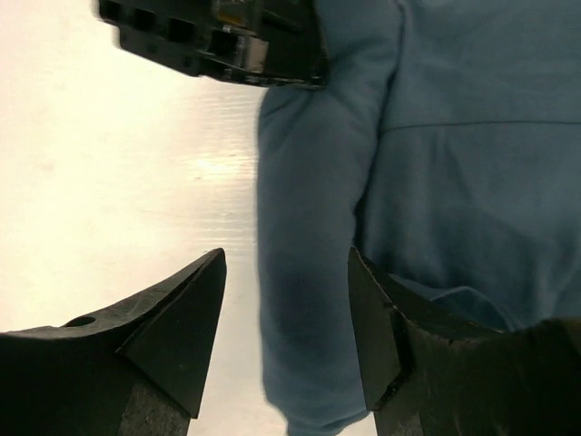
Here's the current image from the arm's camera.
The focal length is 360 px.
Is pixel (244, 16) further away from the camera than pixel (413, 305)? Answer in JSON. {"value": true}
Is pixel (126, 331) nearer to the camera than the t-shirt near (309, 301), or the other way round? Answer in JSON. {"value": "pixel (126, 331)"}
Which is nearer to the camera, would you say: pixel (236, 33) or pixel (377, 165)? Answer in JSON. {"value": "pixel (236, 33)"}
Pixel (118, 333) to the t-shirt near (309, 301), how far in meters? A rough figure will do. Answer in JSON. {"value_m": 0.13}
